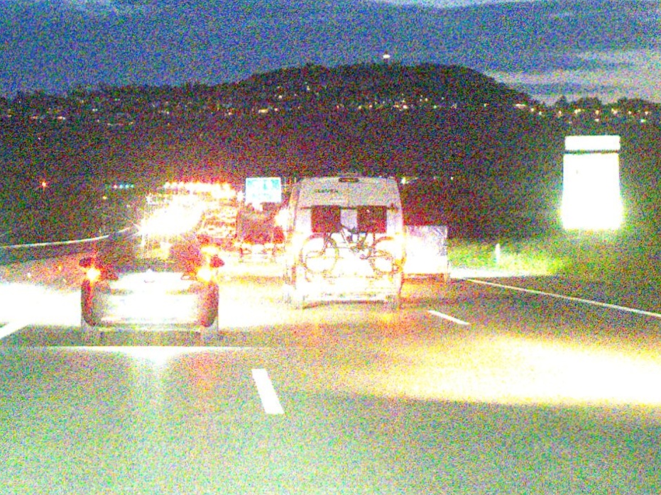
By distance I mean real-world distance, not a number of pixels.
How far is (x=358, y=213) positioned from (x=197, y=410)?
2311cm

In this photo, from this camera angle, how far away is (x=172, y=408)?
20716 millimetres

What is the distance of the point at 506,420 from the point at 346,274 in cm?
2279

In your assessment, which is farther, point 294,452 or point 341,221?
point 341,221

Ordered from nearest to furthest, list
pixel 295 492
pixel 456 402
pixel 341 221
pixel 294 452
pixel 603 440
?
pixel 295 492
pixel 294 452
pixel 603 440
pixel 456 402
pixel 341 221

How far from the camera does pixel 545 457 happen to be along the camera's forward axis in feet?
54.6

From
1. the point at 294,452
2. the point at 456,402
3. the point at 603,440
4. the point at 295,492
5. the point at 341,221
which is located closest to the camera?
the point at 295,492

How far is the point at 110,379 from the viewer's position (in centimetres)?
2426

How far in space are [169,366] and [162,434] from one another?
852cm

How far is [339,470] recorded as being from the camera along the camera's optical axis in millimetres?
15641

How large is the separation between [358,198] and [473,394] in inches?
813

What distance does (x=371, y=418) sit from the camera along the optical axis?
19869mm

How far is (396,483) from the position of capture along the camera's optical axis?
1489 centimetres

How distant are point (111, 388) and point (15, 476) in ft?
26.6

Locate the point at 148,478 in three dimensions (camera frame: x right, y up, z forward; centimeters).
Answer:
(-113, -142, 1499)

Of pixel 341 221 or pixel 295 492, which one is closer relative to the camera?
pixel 295 492

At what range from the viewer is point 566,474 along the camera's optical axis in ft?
51.2

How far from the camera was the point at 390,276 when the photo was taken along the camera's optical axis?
140 ft

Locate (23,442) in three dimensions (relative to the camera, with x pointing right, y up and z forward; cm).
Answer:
(-220, -139, 1733)

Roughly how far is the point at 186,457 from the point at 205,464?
666mm

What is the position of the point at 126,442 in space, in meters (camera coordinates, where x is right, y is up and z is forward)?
(-1.48, -1.41, 17.58)

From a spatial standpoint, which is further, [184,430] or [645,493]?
[184,430]

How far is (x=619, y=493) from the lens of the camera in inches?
562
